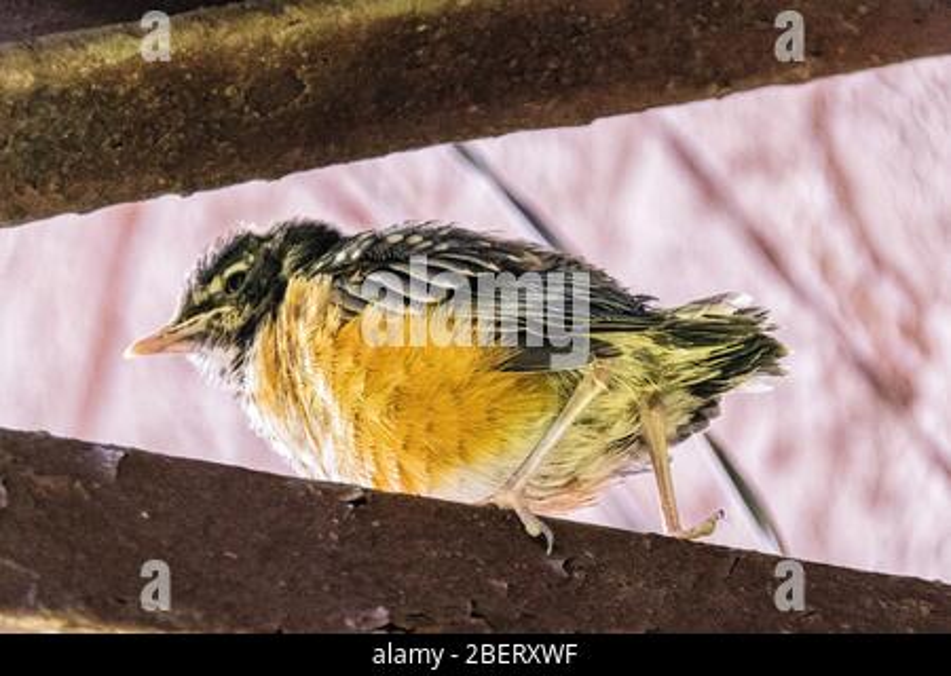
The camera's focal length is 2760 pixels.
the bird at column 461, row 366 z-depth: 24.9 in.
length estimate for the bird at column 461, row 366: 5.9 in.
width (the bird at column 461, row 366): 2.4 in.
